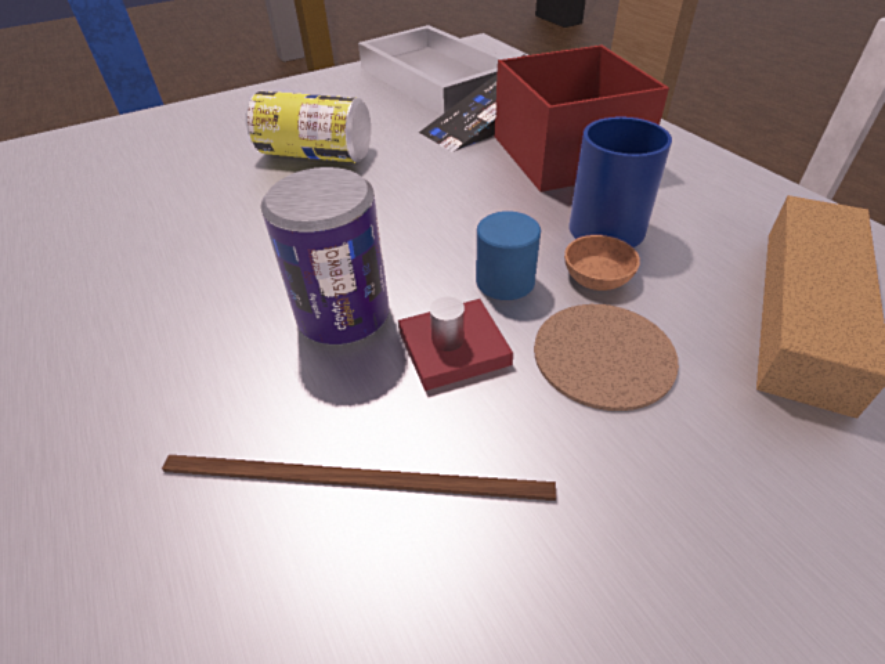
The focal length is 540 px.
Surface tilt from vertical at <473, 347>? 90 degrees.
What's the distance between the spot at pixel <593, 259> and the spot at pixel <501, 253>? 10.7 cm.
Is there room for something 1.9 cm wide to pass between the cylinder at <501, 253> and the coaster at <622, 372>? Yes.
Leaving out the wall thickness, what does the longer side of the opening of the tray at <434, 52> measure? 19.7 cm.
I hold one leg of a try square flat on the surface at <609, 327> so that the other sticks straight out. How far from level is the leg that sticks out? 90 degrees.
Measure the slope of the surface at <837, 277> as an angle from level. 0 degrees.
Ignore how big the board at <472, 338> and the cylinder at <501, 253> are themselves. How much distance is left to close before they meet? 1.6 cm.
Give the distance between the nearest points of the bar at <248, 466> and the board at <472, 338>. 6.5 cm.
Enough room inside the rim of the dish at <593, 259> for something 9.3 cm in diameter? No.
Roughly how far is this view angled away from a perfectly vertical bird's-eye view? 45 degrees.
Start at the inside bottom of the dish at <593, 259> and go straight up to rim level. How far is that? 1.6 cm.
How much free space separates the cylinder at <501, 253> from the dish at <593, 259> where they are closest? 2.4 cm.
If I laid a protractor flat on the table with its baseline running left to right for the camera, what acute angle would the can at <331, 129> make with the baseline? 14 degrees.
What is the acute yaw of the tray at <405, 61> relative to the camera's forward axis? 33 degrees.
